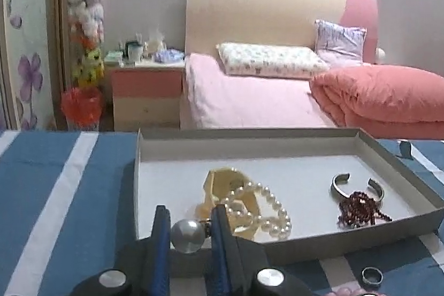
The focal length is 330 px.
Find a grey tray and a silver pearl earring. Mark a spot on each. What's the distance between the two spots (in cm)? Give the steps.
Grey tray: pixel (422, 186), depth ≈ 31.5 cm
Silver pearl earring: pixel (187, 235), depth ≈ 11.8 cm
Difference in the image plane ≈ 27.4 cm
Depth difference = 31.5 − 11.8 = 19.7 cm
Total distance = √(difference in the image plane² + depth difference²) = √(27.4² + 19.7²) = 33.7 cm
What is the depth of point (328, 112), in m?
1.417
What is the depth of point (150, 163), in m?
0.395
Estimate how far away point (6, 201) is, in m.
0.308
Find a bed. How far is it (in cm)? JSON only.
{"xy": [272, 102], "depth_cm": 148.5}
